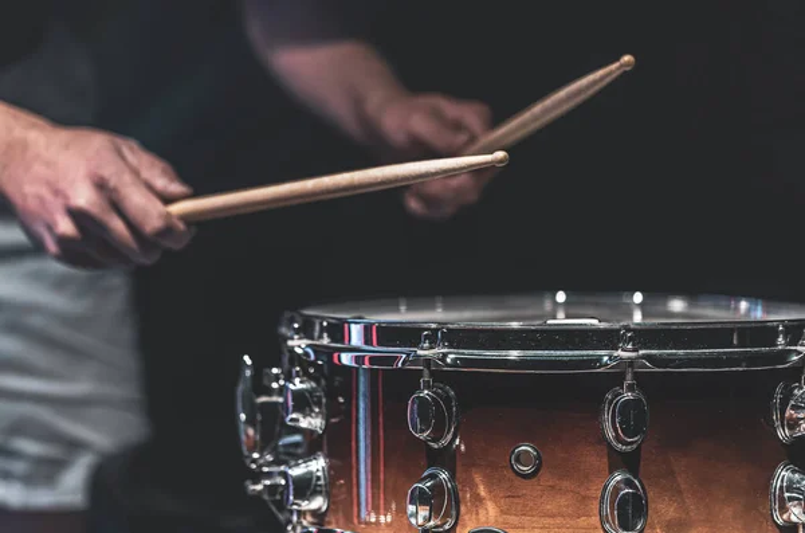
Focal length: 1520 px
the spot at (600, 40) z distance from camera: 1.44 metres
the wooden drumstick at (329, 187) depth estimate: 1.11 metres
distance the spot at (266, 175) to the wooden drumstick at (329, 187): 0.47 metres
